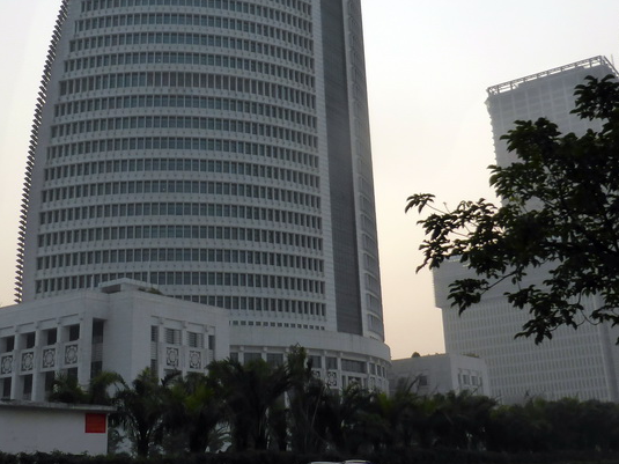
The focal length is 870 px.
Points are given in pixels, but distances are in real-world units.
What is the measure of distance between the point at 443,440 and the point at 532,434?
43.4ft

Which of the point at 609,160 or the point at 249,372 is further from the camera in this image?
the point at 249,372

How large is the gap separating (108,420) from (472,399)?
1247 inches

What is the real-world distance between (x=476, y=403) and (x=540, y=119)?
5508 centimetres

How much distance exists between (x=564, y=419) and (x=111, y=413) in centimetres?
5077

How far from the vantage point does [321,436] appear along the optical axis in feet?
162

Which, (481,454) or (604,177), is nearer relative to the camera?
(604,177)

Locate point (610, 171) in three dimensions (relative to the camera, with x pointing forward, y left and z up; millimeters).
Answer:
(10586, -3675, 739)

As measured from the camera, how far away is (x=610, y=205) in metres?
10.7

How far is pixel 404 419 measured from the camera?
5456 cm

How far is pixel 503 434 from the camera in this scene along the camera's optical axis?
66696mm

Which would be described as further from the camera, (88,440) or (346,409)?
(346,409)

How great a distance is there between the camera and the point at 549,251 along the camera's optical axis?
10.6m

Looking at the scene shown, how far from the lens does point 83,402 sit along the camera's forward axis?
45.4 m

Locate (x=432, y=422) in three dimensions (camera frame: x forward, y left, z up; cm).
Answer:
(5662, -782, -1207)

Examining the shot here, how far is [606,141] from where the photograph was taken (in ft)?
34.0

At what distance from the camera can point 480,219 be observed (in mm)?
11298

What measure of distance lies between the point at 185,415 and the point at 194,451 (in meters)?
1.76

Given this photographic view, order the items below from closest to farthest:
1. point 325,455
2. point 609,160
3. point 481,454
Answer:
1. point 609,160
2. point 325,455
3. point 481,454

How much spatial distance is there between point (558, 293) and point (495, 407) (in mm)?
63057

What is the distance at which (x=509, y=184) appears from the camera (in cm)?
1126

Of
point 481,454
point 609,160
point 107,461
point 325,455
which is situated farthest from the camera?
point 481,454

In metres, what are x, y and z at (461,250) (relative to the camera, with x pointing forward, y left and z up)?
(11.17, -1.94, -0.23)
